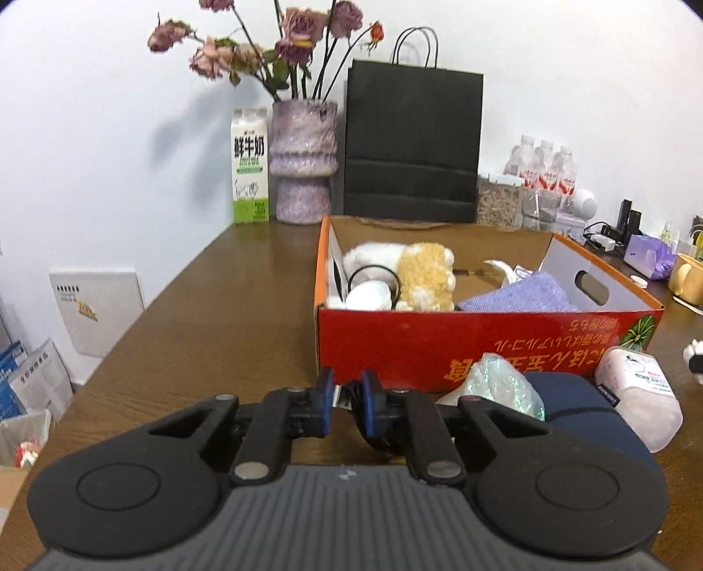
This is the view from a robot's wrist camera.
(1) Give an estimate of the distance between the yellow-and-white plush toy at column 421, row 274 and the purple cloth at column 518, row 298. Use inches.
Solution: The straight-line distance between the yellow-and-white plush toy at column 421, row 274 and the purple cloth at column 518, row 298 is 5.1 inches.
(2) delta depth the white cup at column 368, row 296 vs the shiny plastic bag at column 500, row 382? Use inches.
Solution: The white cup at column 368, row 296 sits deeper in the scene than the shiny plastic bag at column 500, row 382, by 5.0 inches.
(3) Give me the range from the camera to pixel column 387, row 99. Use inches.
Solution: Looking through the camera, pixel column 387, row 99 is about 20.7 inches away.
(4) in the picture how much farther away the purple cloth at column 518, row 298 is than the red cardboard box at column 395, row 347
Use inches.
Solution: How much farther the purple cloth at column 518, row 298 is than the red cardboard box at column 395, row 347 from the camera: 5.1 inches.
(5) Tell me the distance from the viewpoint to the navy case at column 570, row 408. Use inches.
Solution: In this image, the depth of the navy case at column 570, row 408 is roughly 6.1 inches.
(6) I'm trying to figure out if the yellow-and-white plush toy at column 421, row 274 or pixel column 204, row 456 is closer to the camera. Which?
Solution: In this photo, of the yellow-and-white plush toy at column 421, row 274 and pixel column 204, row 456, the one closer to the camera is pixel column 204, row 456.
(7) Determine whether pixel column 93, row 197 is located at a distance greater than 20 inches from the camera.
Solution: Yes.
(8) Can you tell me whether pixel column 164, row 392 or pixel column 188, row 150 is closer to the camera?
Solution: Of pixel column 164, row 392 and pixel column 188, row 150, nearest the camera position is pixel column 164, row 392.
